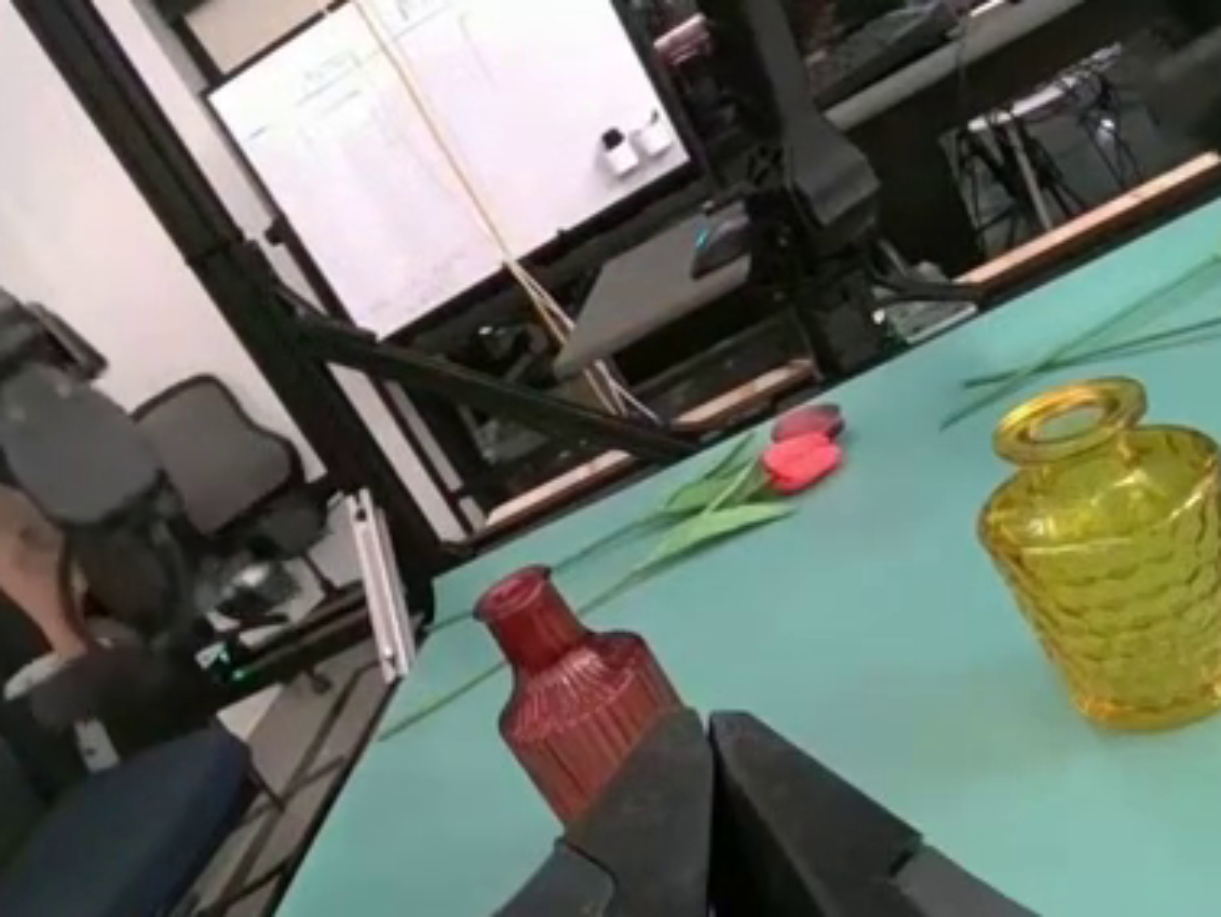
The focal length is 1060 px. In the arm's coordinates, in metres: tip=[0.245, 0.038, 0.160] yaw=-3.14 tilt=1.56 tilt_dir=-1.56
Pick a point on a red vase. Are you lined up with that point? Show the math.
Red vase: at (591, 698)
Spot straight below the gripper: below the picture
Error right in the picture ≈ -0.068 m
Error up in the picture ≈ 0.204 m
Picture right, in the arm's axes = (cos(yaw), sin(yaw)) = (cos(-3.14), sin(-3.14)) = (-1.000, -0.002)
Picture up, in the arm's axes = (-sin(yaw), cos(yaw)) = (0.002, -1.000)
Move = error right × picture right + error up × picture up = -0.068 × (-1.000, -0.002) + 0.204 × (0.002, -1.000) = (0.068, -0.204) m
Goal = tip + move = (0.245, 0.038) + (0.068, -0.204) = (0.313, -0.166) m
Distance to move = √(0.068² + (-0.204)²) = 0.215 m
Lined up (within 0.02 m)? 0.215 ≥ 0.02, so no
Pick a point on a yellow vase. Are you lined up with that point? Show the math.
Yellow vase: at (1109, 520)
Spot straight below the gripper: below the picture
Error right in the picture ≈ 0.093 m
Error up in the picture ≈ 0.185 m
Picture right, in the arm's axes = (cos(yaw), sin(yaw)) = (cos(-3.14), sin(-3.14)) = (-1.000, -0.002)
Picture up, in the arm's axes = (-sin(yaw), cos(yaw)) = (0.002, -1.000)
Move = error right × picture right + error up × picture up = 0.093 × (-1.000, -0.002) + 0.185 × (0.002, -1.000) = (-0.093, -0.185) m
Goal = tip + move = (0.245, 0.038) + (-0.093, -0.185) = (0.152, -0.147) m
Distance to move = √((-0.093)² + (-0.185)²) = 0.207 m
Lined up (within 0.02 m)? 0.207 ≥ 0.02, so no
